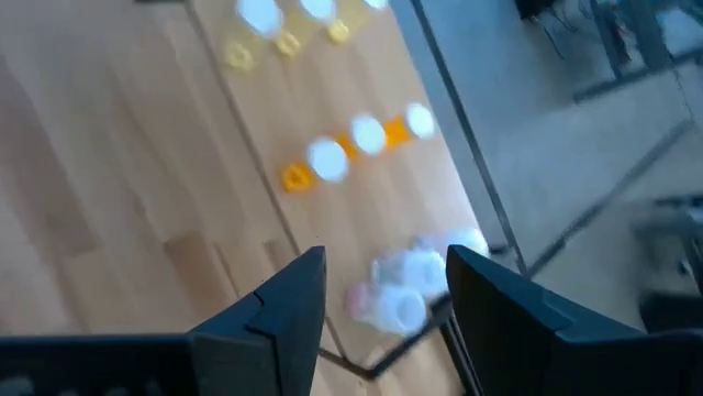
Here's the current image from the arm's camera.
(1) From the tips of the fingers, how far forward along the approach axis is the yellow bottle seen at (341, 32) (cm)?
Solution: Roughly 24.7 cm ahead of the tips.
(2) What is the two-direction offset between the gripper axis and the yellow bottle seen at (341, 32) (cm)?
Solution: It's 2.7 cm left and 8.2 cm up in the gripper's frame.
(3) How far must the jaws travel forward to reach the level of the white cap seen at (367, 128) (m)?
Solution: 0.151 m or so.
